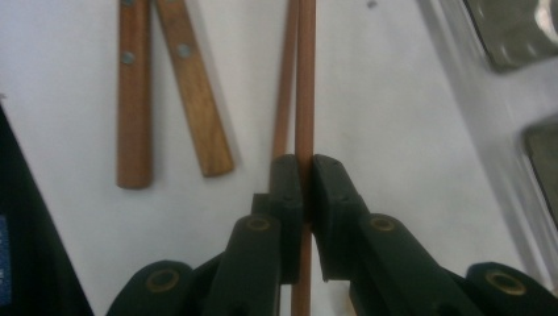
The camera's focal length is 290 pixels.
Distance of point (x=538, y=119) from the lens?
156 millimeters
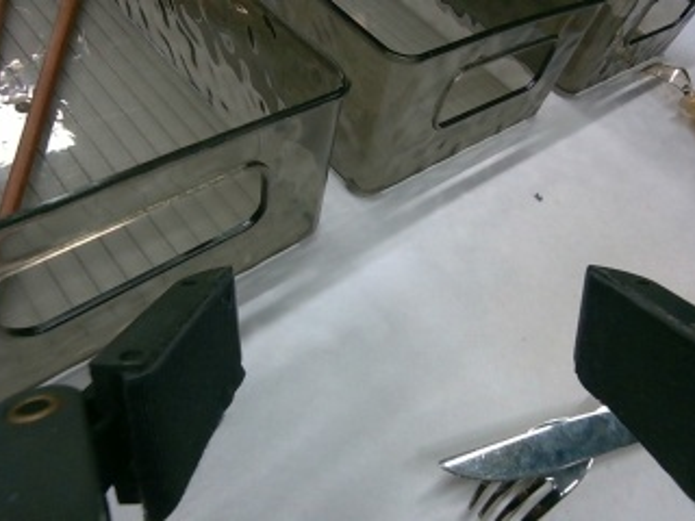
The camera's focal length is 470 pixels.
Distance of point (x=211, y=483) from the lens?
150 millimeters
